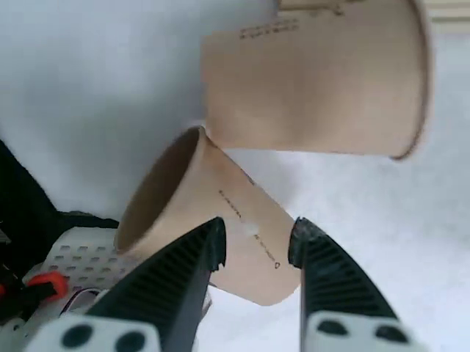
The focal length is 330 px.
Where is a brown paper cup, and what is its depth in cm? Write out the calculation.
Pixel: (328, 78)
Edge pixels: (203, 78), (430, 78)
Apparent size = 430 − 203 = 227 px
True size ≈ 8.3 cm
Depth = focal length × true size ÷ apparent size = 330 × 8.3 ÷ 227 = 12.1 cm
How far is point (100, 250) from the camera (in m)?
0.213
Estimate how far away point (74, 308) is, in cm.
19.6
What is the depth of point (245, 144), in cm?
14.9
